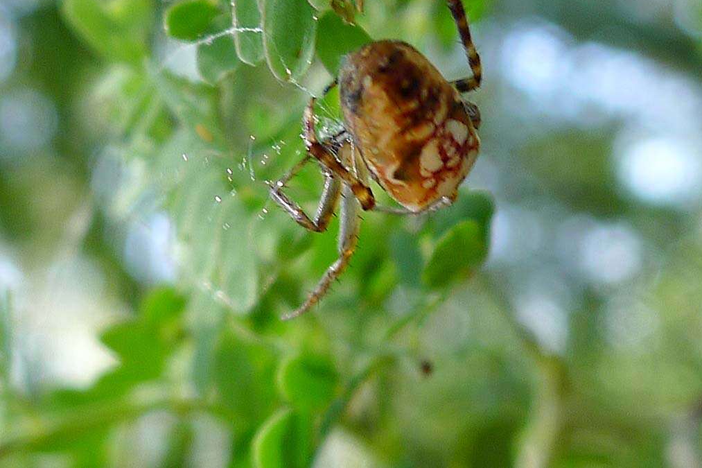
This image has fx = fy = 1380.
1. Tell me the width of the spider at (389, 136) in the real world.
1.2 centimetres
